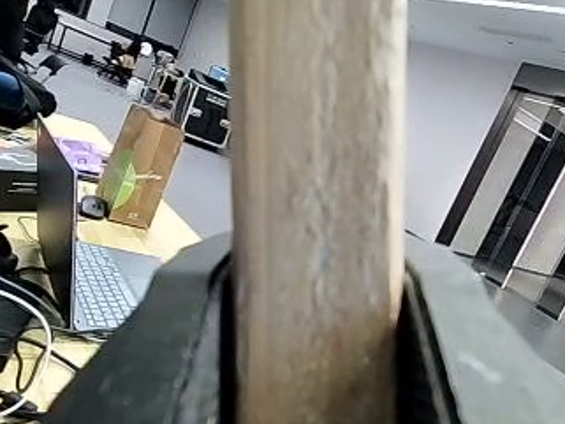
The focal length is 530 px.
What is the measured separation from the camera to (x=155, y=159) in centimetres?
131.2

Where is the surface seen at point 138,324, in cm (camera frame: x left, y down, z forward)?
(1.8, 1.4, 6.8)

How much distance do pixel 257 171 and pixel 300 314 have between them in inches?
0.77

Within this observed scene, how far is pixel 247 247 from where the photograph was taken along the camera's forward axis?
0.232 ft

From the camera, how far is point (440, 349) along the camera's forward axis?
2.40 inches

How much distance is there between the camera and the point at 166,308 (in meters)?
0.070

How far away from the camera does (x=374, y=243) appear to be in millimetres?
70

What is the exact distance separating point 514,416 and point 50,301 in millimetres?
841

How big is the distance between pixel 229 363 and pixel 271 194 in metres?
0.024

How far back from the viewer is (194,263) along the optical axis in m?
0.079

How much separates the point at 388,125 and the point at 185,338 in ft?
0.125

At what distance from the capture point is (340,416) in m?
0.070

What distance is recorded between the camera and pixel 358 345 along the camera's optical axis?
69 millimetres

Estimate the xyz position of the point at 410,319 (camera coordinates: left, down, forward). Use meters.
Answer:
(-0.017, 0.014, 0.070)

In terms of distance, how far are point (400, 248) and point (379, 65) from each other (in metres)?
0.025

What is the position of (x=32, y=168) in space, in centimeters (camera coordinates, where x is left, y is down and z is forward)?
(52.1, -9.1, 116.1)

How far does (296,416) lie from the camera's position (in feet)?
0.229
